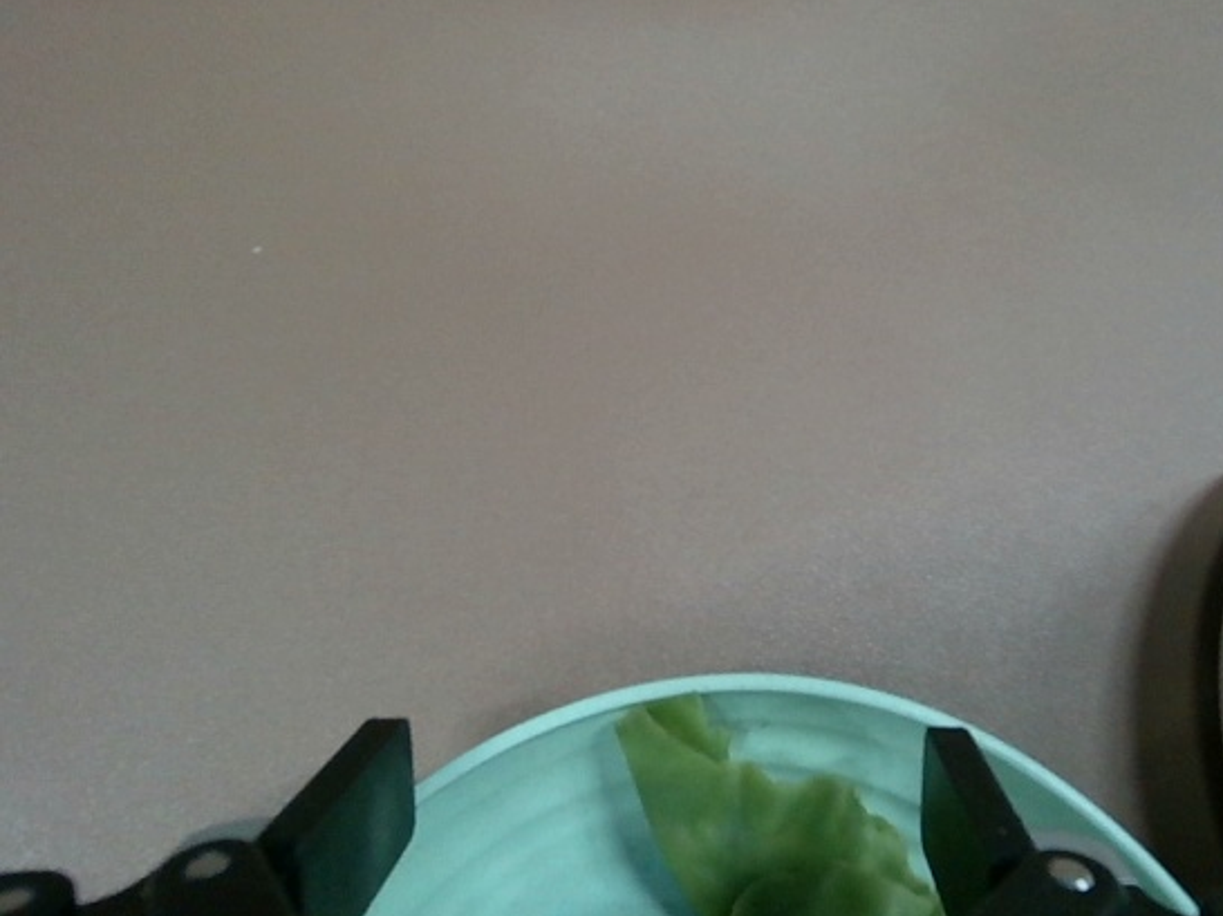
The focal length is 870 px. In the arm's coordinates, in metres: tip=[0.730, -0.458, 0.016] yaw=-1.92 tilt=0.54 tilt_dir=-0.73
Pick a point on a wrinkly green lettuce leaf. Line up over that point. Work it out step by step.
Wrinkly green lettuce leaf: pixel (798, 876)
Going straight down, the gripper lands at: (669, 767)
Offset right in the picture ≈ 0.022 m
Offset up in the picture ≈ -0.019 m
Picture right, in the arm's axes = (cos(yaw), sin(yaw)) = (cos(-1.92), sin(-1.92)) = (-0.342, -0.940)
Picture up, in the arm's axes = (-sin(yaw), cos(yaw)) = (0.940, -0.342)
Move = offset right × picture right + offset up × picture up = 0.022 × (-0.342, -0.940) + (-0.019) × (0.940, -0.342) = (-0.025, -0.014) m
Goal = tip + move = (0.730, -0.458) + (-0.025, -0.014) = (0.705, -0.472) m
Distance to move = √((-0.025)² + (-0.014)²) = 0.029 m
Lined up to begin with (within 0.02 m)? 0.029 ≥ 0.02, so no
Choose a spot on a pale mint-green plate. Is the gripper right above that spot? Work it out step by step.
Pale mint-green plate: pixel (529, 867)
Going straight down, the gripper lands at: (669, 767)
Offset right in the picture ≈ -0.025 m
Offset up in the picture ≈ -0.016 m
Picture right, in the arm's axes = (cos(yaw), sin(yaw)) = (cos(-1.92), sin(-1.92)) = (-0.342, -0.940)
Picture up, in the arm's axes = (-sin(yaw), cos(yaw)) = (0.940, -0.342)
Move = offset right × picture right + offset up × picture up = -0.025 × (-0.342, -0.940) + (-0.016) × (0.940, -0.342) = (-0.006, 0.029) m
Goal = tip + move = (0.730, -0.458) + (-0.006, 0.029) = (0.724, -0.429) m
Distance to move = √((-0.006)² + 0.029²) = 0.030 m
Lined up (within 0.02 m)? 0.030 ≥ 0.02, so no
